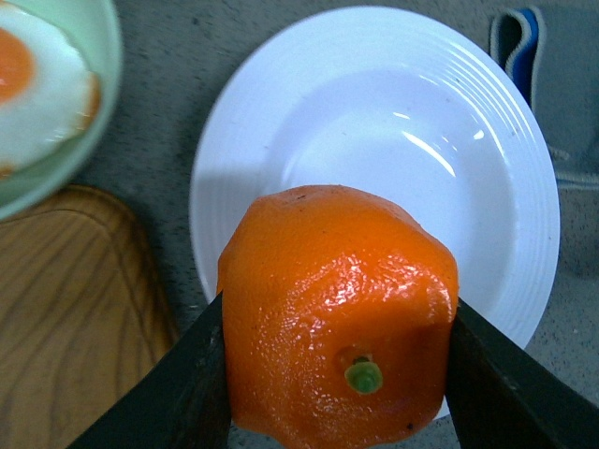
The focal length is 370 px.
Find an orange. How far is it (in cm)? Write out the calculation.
Location: (340, 290)
Edge pixels: (223, 317), (454, 317)
Apparent size = 454 - 223 = 231 px
Physical size ~ 5.1 cm
Depth = focal length * physical size / apparent size = 370 * 5.1 / 231 = 8.2 cm
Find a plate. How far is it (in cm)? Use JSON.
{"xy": [375, 100], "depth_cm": 20.8}
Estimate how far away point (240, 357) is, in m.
0.077
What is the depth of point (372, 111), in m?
0.210
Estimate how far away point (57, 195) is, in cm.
16.3
